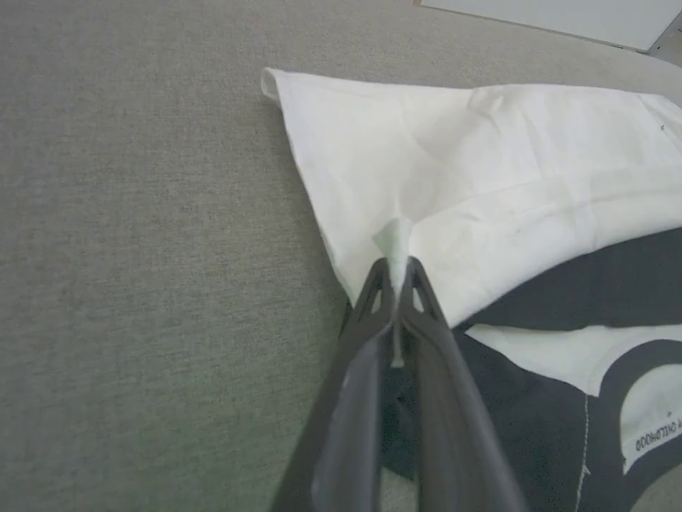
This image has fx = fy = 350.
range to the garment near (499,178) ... 7.5 inches.
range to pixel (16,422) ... 4.7 inches.
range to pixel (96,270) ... 5.7 inches.
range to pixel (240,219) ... 6.6 inches.
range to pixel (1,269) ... 5.4 inches.
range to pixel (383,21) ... 11.1 inches.
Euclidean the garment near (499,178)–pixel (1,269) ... 8.9 inches.
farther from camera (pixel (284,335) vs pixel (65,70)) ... Pixel (65,70).
